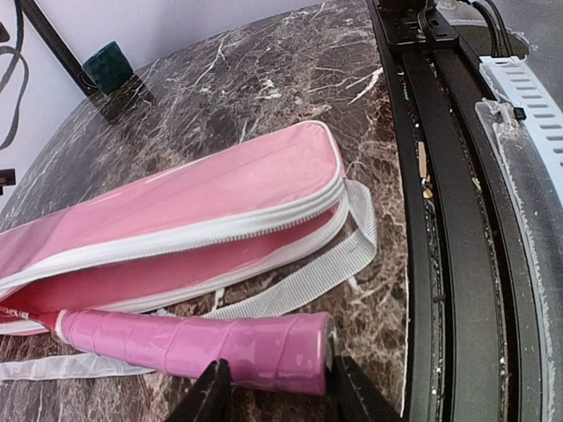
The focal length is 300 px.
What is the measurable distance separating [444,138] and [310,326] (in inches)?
5.51

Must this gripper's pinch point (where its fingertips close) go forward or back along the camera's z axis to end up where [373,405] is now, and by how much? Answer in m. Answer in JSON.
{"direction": "back", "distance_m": 0.031}

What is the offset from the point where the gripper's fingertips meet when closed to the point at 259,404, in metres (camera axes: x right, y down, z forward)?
(-0.009, 0.031, 0.022)

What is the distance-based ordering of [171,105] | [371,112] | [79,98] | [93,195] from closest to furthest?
1. [371,112]
2. [93,195]
3. [171,105]
4. [79,98]

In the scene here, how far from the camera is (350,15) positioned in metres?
0.33

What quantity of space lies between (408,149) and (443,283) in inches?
3.36

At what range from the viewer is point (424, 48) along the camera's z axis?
0.22 metres

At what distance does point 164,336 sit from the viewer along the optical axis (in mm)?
124

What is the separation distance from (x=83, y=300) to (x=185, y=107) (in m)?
0.23

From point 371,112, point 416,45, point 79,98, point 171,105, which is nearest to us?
point 371,112

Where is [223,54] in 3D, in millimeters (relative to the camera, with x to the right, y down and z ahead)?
(-72, -224, 386)

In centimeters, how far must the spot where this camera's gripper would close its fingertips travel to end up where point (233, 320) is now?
3.3

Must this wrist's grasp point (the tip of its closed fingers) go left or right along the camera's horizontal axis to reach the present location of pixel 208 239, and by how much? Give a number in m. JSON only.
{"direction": "left", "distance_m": 0.030}

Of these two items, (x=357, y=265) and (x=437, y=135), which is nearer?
(x=357, y=265)

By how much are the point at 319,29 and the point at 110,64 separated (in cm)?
42.2

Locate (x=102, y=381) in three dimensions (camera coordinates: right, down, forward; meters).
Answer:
(-0.107, 0.105, 0.147)

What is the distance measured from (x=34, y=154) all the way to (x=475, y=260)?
31.95 inches

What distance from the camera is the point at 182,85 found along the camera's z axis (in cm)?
36.8

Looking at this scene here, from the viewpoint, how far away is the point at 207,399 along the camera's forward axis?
2.62 inches

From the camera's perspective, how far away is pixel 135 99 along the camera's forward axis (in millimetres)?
419

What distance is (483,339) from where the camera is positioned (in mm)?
95

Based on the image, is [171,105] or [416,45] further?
[171,105]

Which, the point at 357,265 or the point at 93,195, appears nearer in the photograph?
the point at 357,265

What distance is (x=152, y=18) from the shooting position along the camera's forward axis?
0.53 meters

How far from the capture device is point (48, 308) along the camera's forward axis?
6.87 inches

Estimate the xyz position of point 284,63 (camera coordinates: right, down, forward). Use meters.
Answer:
(0.011, -0.157, 0.292)

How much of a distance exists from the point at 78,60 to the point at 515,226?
94.5 centimetres
